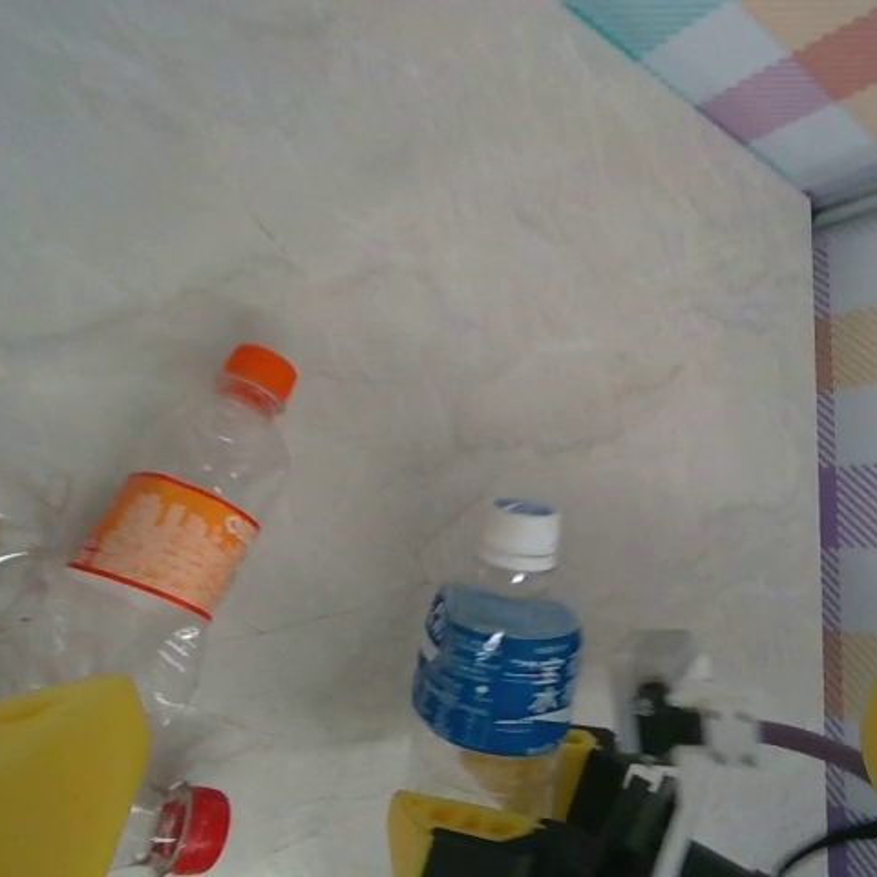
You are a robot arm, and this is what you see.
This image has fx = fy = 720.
- Suppose a pointer is wrongly resting on the orange cap at column 254, row 364 instead of the bottle at column 501, row 644. To fix it, should it slide right or left in the picture?
- right
- Ranked by vertical place in the image, with rank 1 nearest the top edge, which of the orange cap at column 254, row 364 or the bottle at column 501, row 644 has the higher-numbered rank?
- the bottle
- If pixel rows were numbered from the bottom of the photo upward, which of the bottle at column 501, row 644 or the orange cap at column 254, row 364 would sit on a higher-numbered row?
- the orange cap
- Which way does the orange cap at column 254, row 364 slide in the picture if it's pulled away from the bottle at column 501, row 644, left or right?
- left
